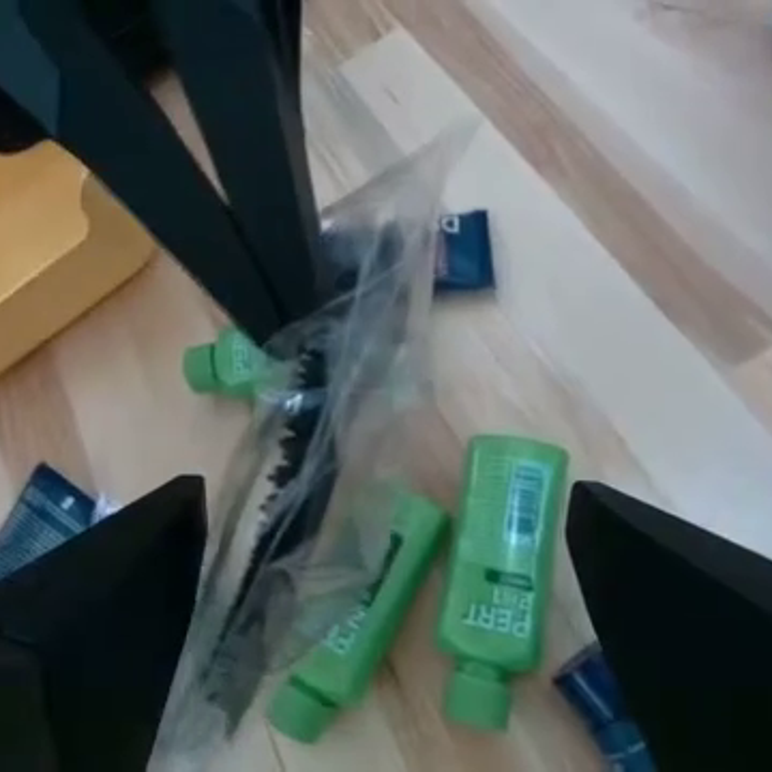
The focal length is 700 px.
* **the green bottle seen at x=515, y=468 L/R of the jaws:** Right
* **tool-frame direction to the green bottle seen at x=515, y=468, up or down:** Down
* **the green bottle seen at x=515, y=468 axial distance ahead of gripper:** 13.4cm
